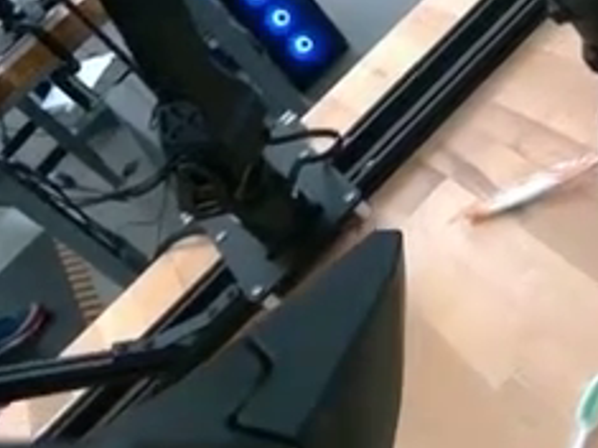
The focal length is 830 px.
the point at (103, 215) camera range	101.6 inches
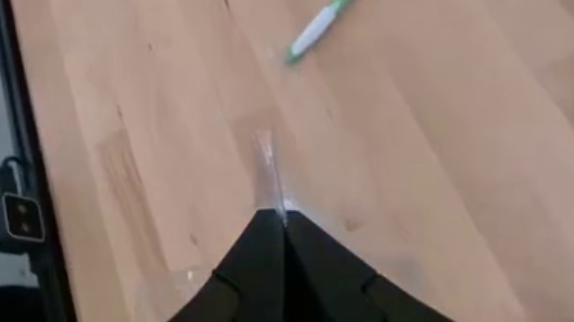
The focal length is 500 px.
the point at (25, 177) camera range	18.3 inches
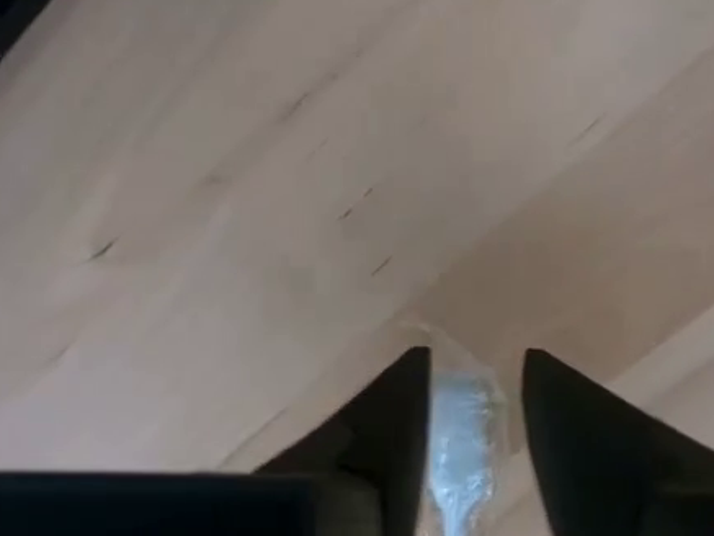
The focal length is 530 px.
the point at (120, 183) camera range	4.9 inches
